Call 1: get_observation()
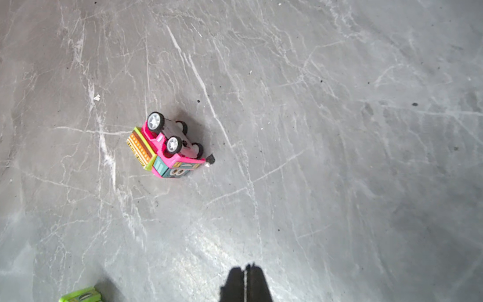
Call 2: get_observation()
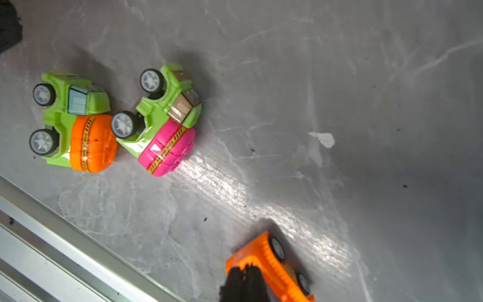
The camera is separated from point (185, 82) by 15 centimetres.
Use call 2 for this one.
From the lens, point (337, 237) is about 17 centimetres away.
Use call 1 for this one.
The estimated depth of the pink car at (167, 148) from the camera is 20 centimetres.
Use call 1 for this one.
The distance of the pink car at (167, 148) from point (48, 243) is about 16 centimetres.
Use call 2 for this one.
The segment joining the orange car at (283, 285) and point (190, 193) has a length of 7 centimetres.
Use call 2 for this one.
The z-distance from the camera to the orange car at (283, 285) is 16 centimetres.
